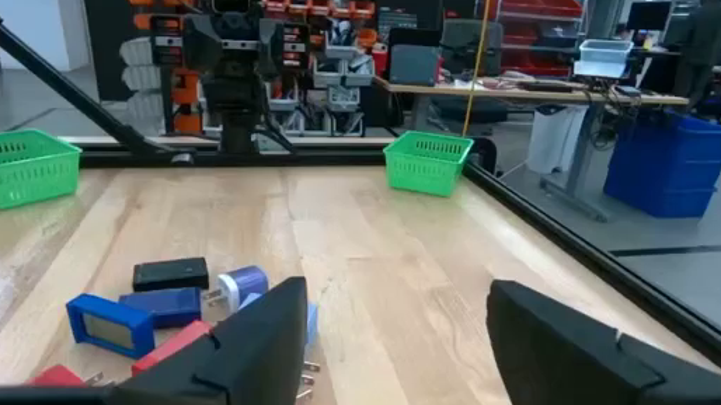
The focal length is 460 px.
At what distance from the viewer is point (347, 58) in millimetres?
2273

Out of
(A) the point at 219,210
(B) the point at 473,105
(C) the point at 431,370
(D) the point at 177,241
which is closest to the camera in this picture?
(C) the point at 431,370

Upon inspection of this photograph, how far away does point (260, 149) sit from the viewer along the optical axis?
748mm

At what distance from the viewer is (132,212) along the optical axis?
1.761ft

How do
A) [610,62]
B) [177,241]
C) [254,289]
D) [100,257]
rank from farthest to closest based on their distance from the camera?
[610,62], [177,241], [100,257], [254,289]

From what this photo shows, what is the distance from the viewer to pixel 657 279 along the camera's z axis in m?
2.254

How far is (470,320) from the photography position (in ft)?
1.264

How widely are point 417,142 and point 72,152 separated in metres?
0.497

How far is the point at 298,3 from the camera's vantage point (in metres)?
2.207

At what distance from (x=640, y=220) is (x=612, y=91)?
0.940m

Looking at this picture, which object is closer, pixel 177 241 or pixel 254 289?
pixel 254 289

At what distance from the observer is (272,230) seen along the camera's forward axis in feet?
1.694

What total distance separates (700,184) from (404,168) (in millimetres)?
3141

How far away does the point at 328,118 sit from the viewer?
239.3 cm

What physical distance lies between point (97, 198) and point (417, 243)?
15.97 inches

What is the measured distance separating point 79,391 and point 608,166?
4.003m

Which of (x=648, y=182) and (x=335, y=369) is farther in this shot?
(x=648, y=182)

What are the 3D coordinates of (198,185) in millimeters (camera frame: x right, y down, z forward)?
(-226, -23, 629)

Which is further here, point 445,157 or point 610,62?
point 610,62

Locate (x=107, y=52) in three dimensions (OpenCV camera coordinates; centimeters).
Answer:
(-189.8, -112.3, 337.7)

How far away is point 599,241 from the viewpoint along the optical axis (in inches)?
103.08

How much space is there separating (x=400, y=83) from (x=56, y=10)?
3983 mm

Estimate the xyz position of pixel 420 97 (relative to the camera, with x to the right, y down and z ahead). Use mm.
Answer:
(337, -595, 2606)
